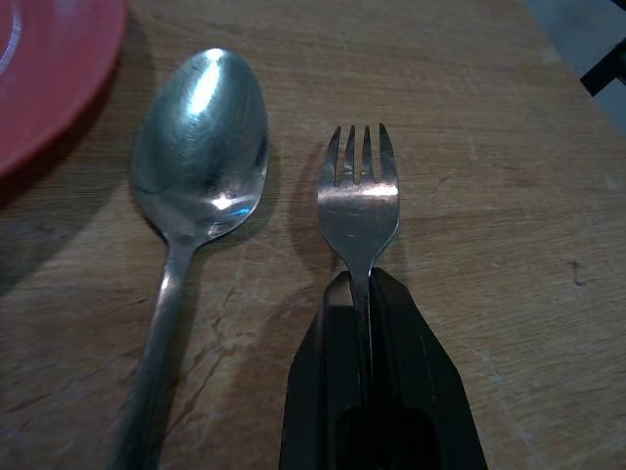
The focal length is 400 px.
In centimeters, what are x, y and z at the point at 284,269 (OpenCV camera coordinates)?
(-0.9, 1.2, 12.2)

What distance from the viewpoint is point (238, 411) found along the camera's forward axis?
9.9 centimetres

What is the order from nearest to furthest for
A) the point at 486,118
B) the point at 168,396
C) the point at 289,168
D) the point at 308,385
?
the point at 308,385 → the point at 168,396 → the point at 289,168 → the point at 486,118

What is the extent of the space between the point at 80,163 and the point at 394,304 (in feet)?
0.330

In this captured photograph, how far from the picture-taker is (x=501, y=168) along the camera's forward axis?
17.9cm

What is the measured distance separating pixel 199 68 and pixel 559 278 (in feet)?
0.494

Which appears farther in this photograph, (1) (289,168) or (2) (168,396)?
(1) (289,168)

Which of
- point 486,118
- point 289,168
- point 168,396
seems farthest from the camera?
point 486,118

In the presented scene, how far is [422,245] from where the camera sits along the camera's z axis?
140mm

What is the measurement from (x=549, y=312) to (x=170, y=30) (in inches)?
7.21

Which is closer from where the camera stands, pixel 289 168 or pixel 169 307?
pixel 169 307

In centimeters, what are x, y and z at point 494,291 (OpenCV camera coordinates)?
(6.4, 2.1, 13.9)

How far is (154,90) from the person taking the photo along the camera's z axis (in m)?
0.142

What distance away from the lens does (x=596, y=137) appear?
8.85 inches

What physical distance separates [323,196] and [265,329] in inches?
1.63

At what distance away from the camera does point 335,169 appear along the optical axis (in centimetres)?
12.9

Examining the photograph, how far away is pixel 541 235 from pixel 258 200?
118 mm

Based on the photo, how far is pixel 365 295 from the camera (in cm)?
9.9

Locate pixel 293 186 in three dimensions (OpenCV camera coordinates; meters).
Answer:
(-0.007, -0.015, 0.139)

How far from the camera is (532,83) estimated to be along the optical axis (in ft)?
0.777

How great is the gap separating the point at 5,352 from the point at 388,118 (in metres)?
0.155

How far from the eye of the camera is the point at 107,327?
10.0 cm

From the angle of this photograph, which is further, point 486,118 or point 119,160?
point 486,118
